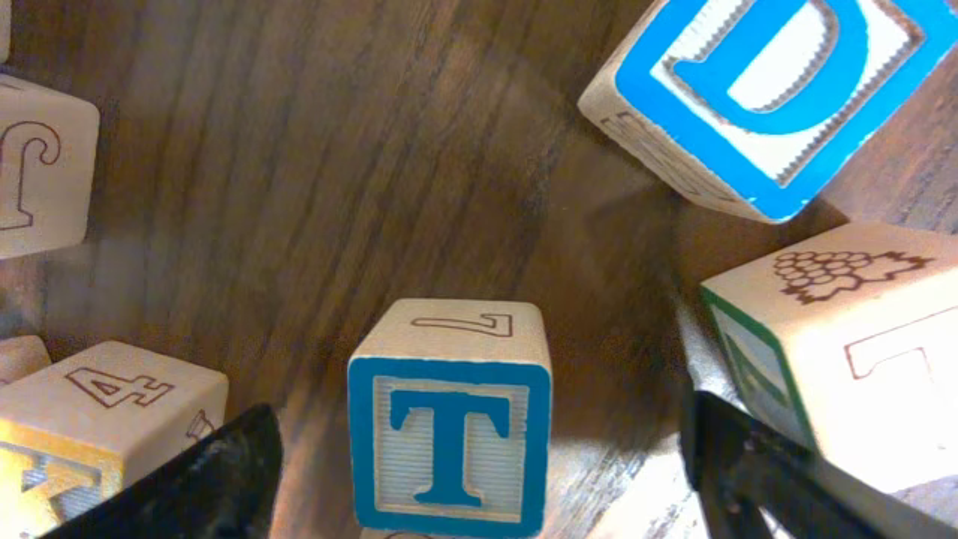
The wooden block at x=48, y=120 won't move. To reach it, does the cube at x=836, y=312 go up or down in the image?
Up
Sideways direction to move the gripper away from the cube at x=836, y=312?
Left
Relative to the cube at x=836, y=312, tell me if the pale block at x=24, y=358 is right or left in the image.
Left
Imagine the robot picked up the pale block at x=24, y=358 and placed it at the cube at x=836, y=312. Would it have moved the object closer to the camera or farther from the camera?
Closer
